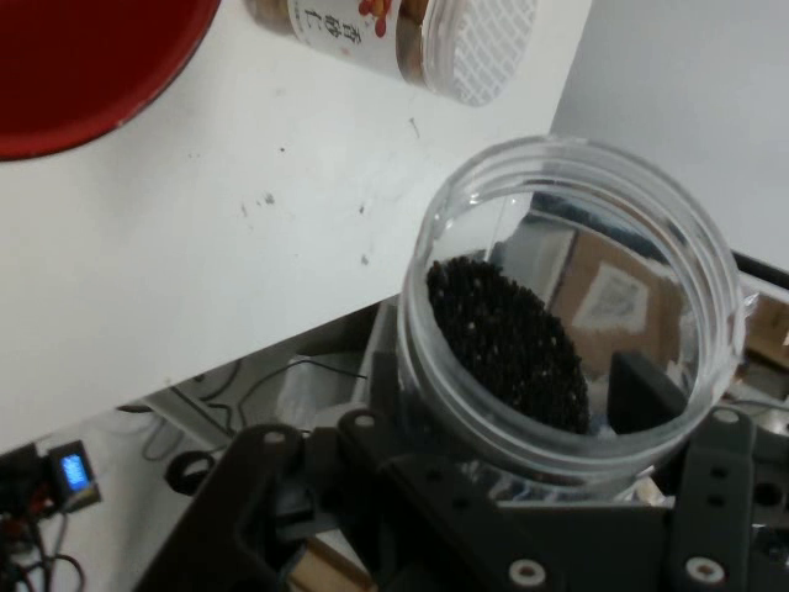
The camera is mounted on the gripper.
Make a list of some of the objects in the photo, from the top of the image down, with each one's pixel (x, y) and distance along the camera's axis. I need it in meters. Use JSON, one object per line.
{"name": "red bowl", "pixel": [73, 72], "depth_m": 0.244}
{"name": "black device with blue display", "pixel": [75, 487], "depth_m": 0.715}

